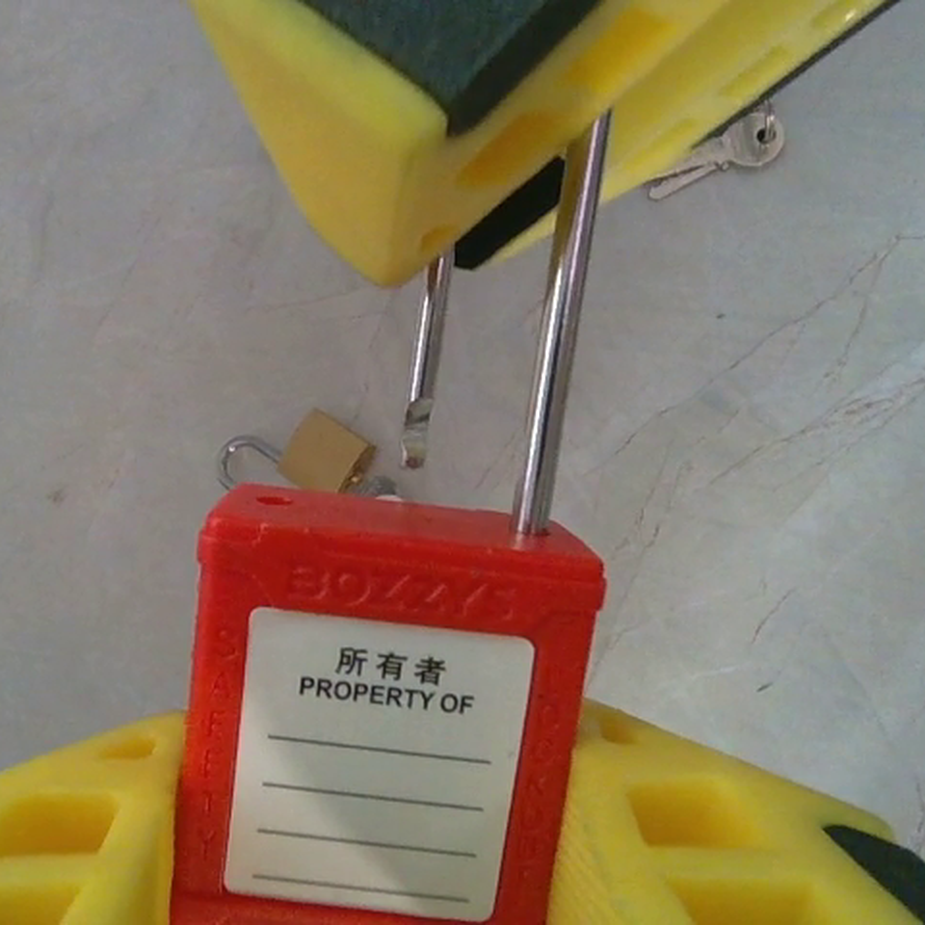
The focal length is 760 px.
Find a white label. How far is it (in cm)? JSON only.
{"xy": [378, 727], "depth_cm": 7.1}
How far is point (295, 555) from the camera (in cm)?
7.0
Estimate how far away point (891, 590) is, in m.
0.187
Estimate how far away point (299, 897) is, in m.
0.073
